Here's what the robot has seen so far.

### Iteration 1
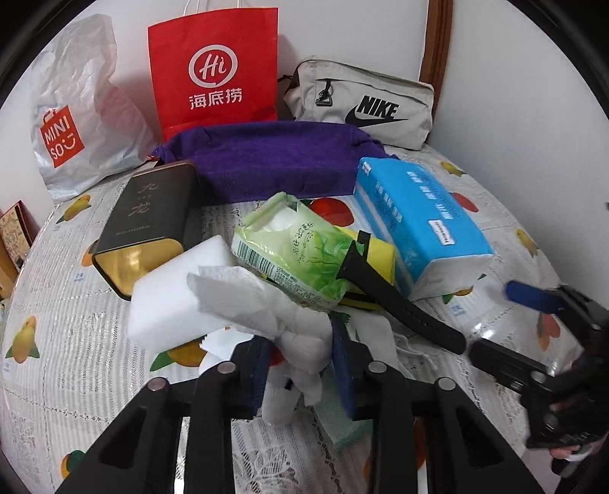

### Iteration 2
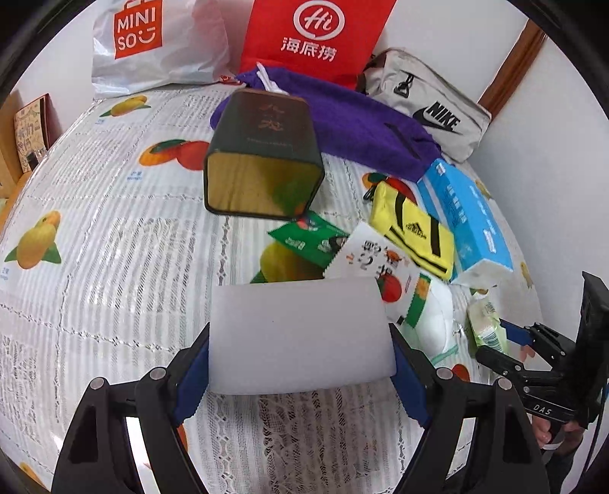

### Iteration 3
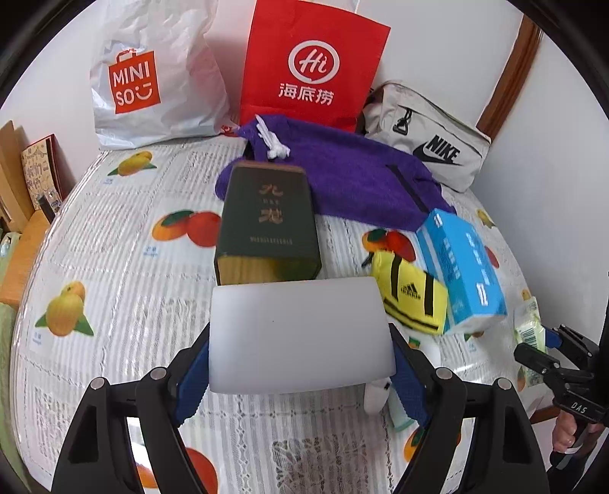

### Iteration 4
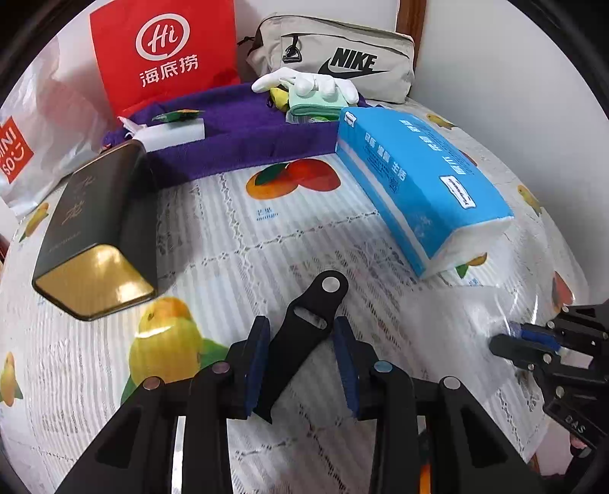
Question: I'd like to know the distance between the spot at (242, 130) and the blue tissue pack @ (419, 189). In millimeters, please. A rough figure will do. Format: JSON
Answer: {"answer_mm": 153}

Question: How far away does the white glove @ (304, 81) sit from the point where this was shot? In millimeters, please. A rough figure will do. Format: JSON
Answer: {"answer_mm": 215}

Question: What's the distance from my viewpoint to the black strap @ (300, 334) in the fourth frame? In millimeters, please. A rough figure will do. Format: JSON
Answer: {"answer_mm": 123}

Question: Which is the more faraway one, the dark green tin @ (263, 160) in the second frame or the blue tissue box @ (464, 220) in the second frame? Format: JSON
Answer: {"answer": "blue tissue box"}

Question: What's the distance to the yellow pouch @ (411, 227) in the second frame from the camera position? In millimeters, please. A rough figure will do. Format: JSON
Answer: {"answer_mm": 209}

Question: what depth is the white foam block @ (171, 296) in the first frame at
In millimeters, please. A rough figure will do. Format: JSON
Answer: {"answer_mm": 118}

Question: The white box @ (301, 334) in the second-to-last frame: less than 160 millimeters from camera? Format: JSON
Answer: {"answer": true}

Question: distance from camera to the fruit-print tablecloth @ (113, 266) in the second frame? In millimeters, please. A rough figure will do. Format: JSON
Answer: {"answer_mm": 128}

